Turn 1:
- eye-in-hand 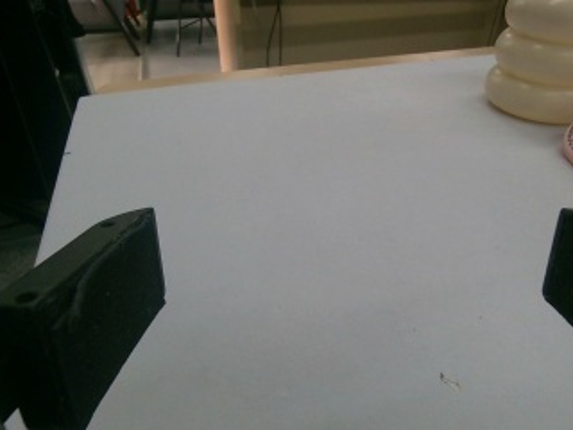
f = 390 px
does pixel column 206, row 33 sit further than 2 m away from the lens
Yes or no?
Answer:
Yes
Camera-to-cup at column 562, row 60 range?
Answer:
0.29 m
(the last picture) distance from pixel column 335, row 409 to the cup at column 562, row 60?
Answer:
0.32 m
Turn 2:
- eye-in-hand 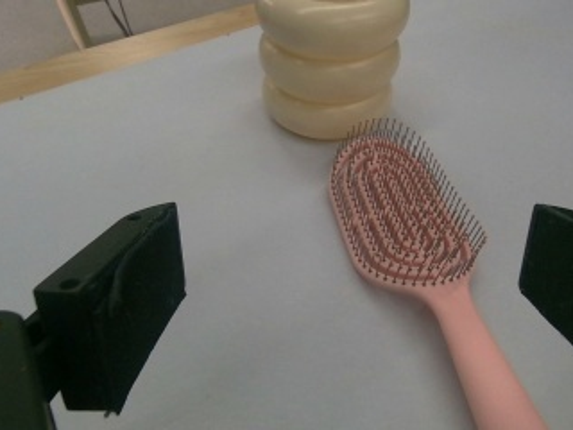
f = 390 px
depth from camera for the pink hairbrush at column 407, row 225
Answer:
0.23 m
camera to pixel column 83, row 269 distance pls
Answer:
0.07 m
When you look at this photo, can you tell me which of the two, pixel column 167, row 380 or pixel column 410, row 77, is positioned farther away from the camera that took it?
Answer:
Pixel column 410, row 77
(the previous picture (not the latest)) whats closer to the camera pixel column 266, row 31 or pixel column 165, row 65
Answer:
Pixel column 266, row 31
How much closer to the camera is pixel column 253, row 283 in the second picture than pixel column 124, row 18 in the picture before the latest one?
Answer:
2.98 m
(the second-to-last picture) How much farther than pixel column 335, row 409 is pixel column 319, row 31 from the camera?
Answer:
1.39 m
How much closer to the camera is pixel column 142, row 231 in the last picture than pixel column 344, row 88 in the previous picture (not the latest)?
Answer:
0.32 m
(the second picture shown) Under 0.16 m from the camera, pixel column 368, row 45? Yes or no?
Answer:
No
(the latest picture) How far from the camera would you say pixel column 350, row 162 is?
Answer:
0.26 m
